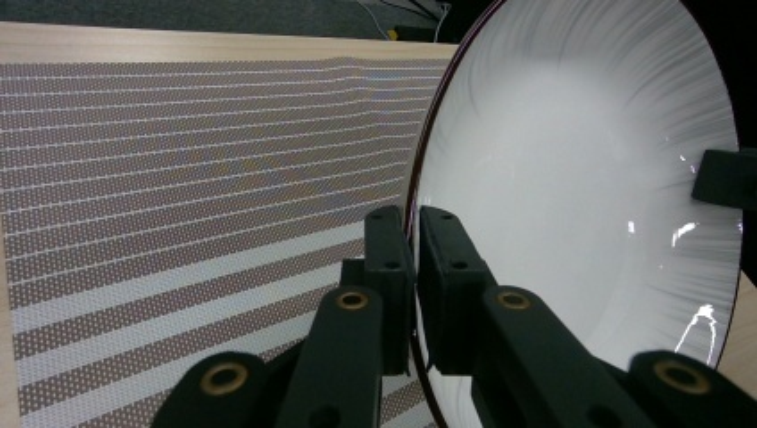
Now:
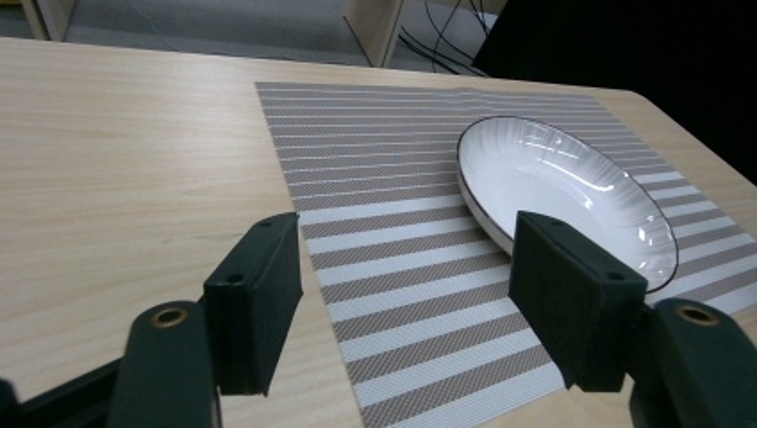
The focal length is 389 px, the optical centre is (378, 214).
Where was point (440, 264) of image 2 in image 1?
hidden
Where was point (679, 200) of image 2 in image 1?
hidden
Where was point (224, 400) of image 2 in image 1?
out of view
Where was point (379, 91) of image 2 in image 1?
[205, 73]
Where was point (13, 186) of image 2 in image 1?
out of view
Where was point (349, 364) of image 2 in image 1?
out of view
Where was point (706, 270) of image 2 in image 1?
hidden
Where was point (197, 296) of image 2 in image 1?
out of view
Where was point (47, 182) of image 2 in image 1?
out of view
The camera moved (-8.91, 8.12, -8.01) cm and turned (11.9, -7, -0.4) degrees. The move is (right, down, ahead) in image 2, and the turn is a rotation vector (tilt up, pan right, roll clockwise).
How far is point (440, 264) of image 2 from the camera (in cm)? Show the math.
In image 1: hidden, so can't triangulate
Estimated depth ≈ 25.9 cm
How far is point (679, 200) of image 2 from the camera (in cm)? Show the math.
In image 1: hidden, so can't triangulate
Estimated depth ≈ 40.9 cm
